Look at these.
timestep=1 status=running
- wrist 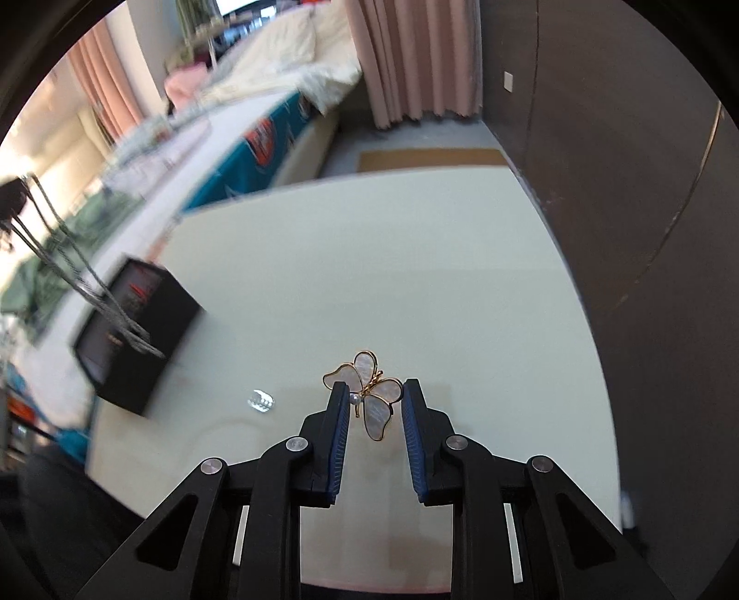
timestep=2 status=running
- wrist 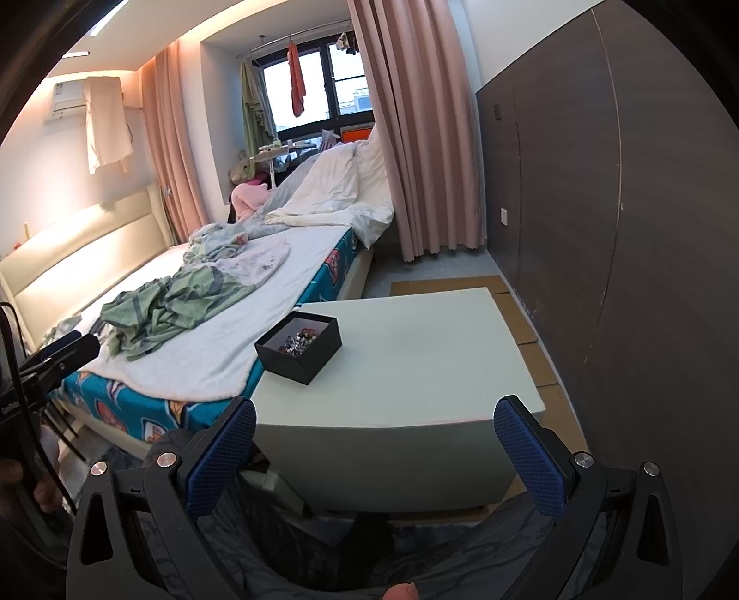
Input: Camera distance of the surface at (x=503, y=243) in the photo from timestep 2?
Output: ~155 cm
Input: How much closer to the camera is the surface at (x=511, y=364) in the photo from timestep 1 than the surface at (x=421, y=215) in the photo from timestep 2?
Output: 165 cm
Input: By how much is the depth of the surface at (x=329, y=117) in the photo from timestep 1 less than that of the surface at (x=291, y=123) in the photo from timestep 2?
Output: 131 cm
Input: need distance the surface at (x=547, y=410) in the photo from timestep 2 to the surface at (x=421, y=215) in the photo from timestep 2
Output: ~146 cm
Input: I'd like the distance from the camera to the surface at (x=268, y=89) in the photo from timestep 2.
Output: ~211 cm
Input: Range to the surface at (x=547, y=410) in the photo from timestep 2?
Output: ~78 cm
